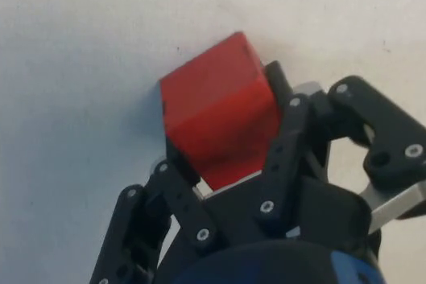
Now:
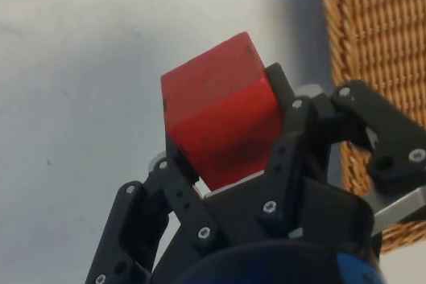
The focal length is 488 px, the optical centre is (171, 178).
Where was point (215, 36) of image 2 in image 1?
out of view
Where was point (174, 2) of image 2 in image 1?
out of view
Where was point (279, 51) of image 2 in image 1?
out of view
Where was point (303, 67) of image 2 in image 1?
out of view
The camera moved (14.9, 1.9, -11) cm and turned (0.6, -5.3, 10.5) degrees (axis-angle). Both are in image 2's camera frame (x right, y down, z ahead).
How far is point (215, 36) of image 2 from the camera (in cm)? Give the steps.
Same point in image 1: out of view, so can't triangulate
Depth by eye ≈ 36.9 cm
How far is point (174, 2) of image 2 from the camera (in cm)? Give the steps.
Same point in image 1: out of view, so can't triangulate
Depth by eye ≈ 35.0 cm
